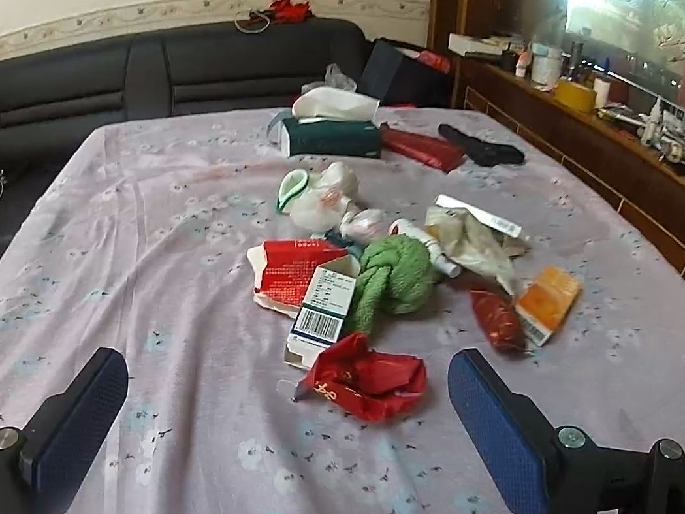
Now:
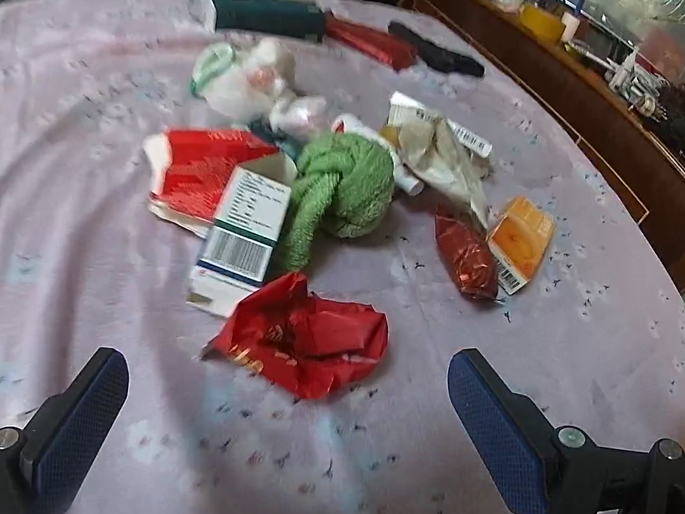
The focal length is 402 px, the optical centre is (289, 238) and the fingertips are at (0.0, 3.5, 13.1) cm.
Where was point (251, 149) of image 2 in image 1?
[327, 253]
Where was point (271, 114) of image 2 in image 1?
[340, 225]
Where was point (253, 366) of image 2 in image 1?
[329, 397]
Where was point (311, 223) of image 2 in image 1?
[371, 303]
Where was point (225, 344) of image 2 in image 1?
[310, 384]
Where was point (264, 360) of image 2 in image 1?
[336, 391]
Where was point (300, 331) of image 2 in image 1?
[363, 375]
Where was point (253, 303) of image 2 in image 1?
[328, 355]
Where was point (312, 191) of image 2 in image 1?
[371, 280]
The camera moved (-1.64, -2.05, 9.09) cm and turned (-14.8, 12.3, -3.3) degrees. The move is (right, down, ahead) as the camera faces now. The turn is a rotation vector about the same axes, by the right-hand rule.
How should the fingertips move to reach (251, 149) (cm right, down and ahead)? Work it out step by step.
Match in image 1: (327, 253)
Lens distortion: too large to triangulate
Estimated depth ~ 26.8 cm
Right of the camera = (x - centre x) * depth / focal length = (251 - 289) * 26.8 / 402 = -2.5 cm
Down from the camera = (y - centre y) * depth / focal length = (149 - 238) * 26.8 / 402 = -5.9 cm
Offset = (right, down, depth) - fingertips = (-2.5, -5.9, 26.8) - (0.0, 3.5, 13.1) = (-2.5, -9.4, 13.7) cm
Between the fingers? no
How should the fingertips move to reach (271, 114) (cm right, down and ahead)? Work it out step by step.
Match in image 1: (340, 225)
Lens distortion: too large to triangulate
Estimated depth ~ 29.8 cm
Right of the camera ~ -1.4 cm
Down from the camera ~ -9.5 cm
Offset = (right, down, depth) - fingertips = (-1.4, -9.5, 29.8) - (0.0, 3.5, 13.1) = (-1.4, -13.0, 16.7) cm
Between the fingers? no
